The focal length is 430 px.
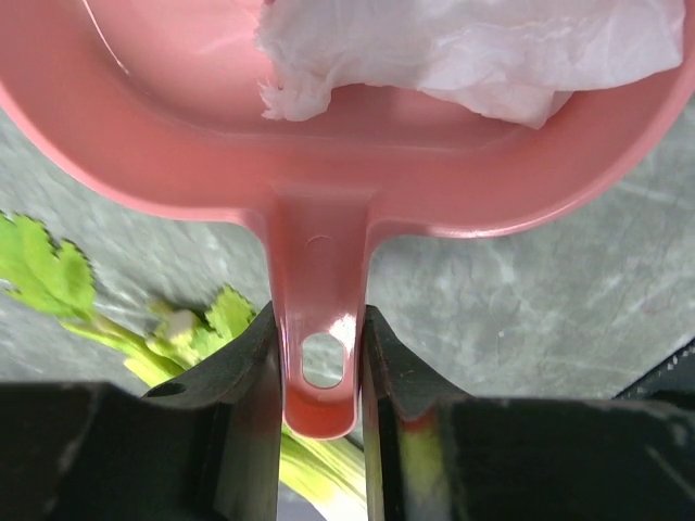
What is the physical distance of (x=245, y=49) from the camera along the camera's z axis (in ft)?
0.359

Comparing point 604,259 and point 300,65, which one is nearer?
point 300,65

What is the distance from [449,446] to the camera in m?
0.035

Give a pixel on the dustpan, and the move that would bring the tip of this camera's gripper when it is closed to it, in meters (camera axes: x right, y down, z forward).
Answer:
(327, 163), offset (0.001, -0.045, -0.035)

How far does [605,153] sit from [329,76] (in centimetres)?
6.6

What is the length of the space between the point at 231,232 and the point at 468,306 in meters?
0.101

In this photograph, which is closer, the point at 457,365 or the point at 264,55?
the point at 264,55

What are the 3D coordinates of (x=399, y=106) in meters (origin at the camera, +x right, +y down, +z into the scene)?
(0.014, -0.042, 0.114)

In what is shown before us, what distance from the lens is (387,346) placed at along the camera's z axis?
0.102 m

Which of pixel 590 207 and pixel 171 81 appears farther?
pixel 590 207

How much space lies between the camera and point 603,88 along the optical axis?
94 millimetres

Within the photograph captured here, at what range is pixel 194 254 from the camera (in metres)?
0.168

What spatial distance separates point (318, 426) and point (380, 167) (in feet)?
0.273

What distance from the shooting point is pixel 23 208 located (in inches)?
6.14

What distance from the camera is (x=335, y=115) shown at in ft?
0.385

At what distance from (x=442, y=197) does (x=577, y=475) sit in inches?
3.29

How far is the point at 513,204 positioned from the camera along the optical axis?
0.099 metres

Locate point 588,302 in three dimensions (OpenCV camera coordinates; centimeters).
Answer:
(9.8, 1.6, 17.1)
